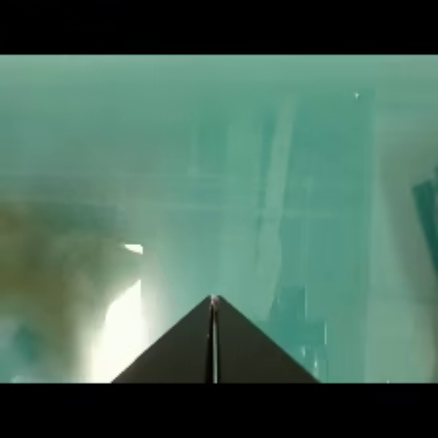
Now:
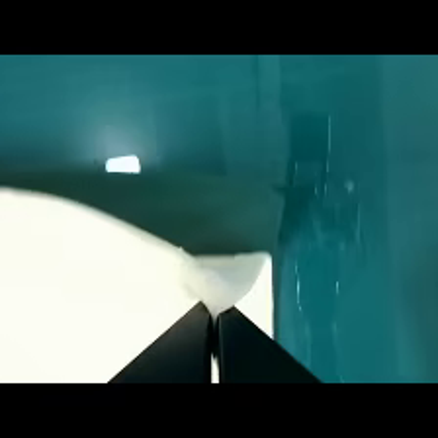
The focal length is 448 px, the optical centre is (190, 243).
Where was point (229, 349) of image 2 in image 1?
on the gripper
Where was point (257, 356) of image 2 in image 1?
on the gripper
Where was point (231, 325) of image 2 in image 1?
on the gripper
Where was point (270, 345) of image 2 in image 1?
on the gripper
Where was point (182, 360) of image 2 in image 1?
on the gripper
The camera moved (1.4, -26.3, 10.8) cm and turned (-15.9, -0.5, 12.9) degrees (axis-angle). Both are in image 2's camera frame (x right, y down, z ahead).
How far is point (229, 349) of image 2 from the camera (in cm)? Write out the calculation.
Same point in image 1: it moves with the camera, so can't triangulate
Depth ≈ 12.4 cm
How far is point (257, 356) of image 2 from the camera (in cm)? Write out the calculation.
Same point in image 1: it moves with the camera, so can't triangulate
Depth ≈ 11.4 cm
